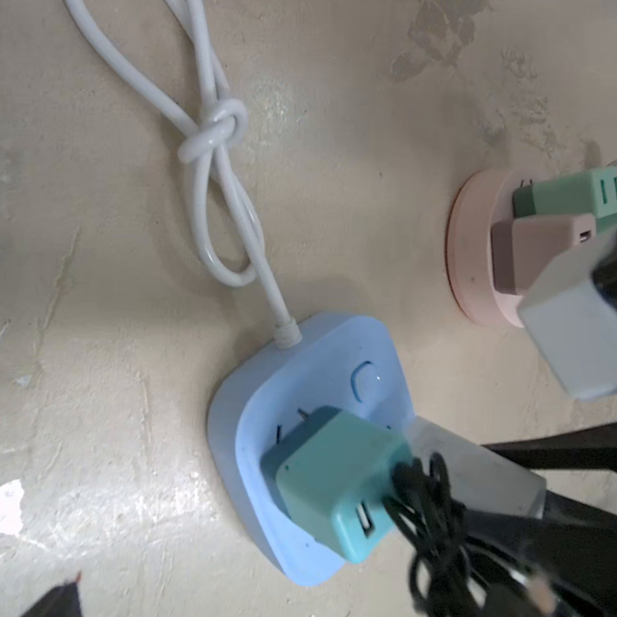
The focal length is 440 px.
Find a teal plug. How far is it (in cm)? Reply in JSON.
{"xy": [330, 464], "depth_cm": 16.3}
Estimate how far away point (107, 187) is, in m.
0.159
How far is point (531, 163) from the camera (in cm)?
32.5
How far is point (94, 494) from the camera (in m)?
0.170
